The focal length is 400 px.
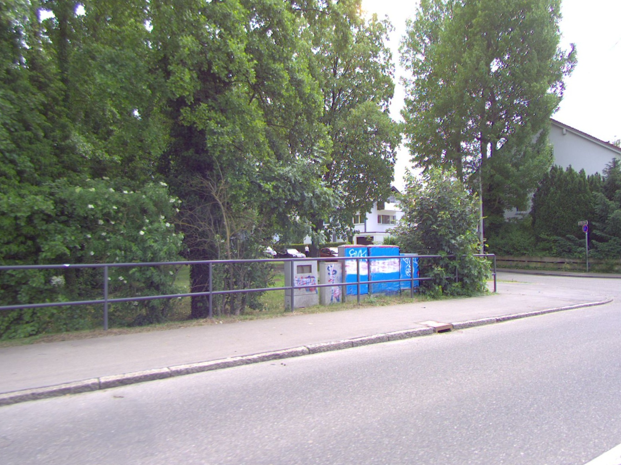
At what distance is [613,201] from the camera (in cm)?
2366

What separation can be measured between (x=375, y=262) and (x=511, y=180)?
66.5ft

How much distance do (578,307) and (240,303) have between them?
795 cm

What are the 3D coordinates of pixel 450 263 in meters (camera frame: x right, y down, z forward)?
(4.11, 0.87, 11.98)

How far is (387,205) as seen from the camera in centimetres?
5480

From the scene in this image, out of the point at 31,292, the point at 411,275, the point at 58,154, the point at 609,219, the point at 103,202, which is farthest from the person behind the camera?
the point at 609,219

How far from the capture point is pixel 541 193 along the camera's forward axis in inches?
1046

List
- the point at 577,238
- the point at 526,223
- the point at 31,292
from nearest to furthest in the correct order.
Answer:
the point at 31,292
the point at 577,238
the point at 526,223

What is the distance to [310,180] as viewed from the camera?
970cm

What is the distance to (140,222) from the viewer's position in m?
7.40

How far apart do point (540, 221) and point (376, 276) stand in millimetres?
20729

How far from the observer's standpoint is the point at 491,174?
27.5 meters

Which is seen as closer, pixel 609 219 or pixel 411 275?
pixel 411 275

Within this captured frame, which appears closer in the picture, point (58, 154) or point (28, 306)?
point (28, 306)

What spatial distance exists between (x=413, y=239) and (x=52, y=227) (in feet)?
32.5

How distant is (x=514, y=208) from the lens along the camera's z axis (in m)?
36.1

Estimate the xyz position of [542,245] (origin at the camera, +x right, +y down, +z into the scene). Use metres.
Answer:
(15.08, 0.79, 26.81)

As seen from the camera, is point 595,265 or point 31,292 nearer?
point 31,292

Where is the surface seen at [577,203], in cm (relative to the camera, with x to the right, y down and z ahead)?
(1608, -169, 2501)

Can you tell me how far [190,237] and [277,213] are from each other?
227cm

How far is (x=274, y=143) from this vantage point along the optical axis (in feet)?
31.6

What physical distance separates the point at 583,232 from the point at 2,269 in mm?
29381

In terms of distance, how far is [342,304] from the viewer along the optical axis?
9.50 meters
